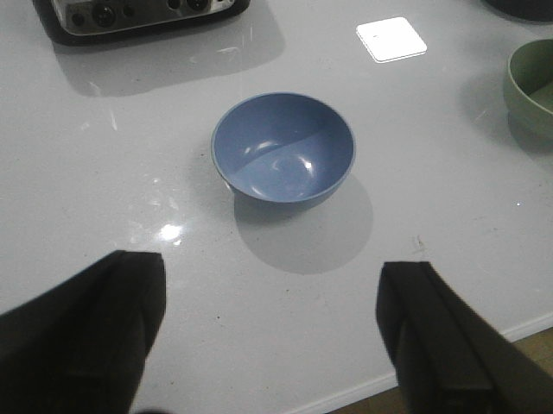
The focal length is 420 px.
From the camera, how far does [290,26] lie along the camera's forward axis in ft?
1.941

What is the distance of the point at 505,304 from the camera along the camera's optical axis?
36.5cm

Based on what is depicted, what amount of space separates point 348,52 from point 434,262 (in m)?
0.305

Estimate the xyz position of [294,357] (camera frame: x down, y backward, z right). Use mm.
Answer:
(136, -341, 14)

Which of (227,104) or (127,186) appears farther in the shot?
(227,104)

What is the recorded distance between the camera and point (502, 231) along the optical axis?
0.404m

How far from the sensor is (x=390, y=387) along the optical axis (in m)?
0.329

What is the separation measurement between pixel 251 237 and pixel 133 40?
1.114ft

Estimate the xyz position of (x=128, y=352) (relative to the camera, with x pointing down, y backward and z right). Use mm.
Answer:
(32, -83, -29)

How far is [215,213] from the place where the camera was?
16.41 inches

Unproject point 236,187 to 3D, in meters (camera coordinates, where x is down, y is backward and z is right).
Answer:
(0.000, -0.365, -0.035)

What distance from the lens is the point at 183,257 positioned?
1.278ft

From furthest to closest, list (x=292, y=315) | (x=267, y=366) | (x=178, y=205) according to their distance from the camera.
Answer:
(x=178, y=205) > (x=292, y=315) > (x=267, y=366)

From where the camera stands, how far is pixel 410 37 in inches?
22.68

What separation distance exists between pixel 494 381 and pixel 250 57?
529 millimetres

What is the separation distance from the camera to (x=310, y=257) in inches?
15.35

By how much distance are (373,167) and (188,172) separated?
0.641 feet

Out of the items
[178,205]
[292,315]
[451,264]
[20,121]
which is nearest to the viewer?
[292,315]

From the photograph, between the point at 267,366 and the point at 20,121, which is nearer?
the point at 267,366

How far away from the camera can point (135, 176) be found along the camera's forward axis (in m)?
0.442

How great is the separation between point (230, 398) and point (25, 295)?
199 mm

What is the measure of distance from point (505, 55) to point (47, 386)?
24.42 inches

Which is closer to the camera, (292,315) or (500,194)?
(292,315)
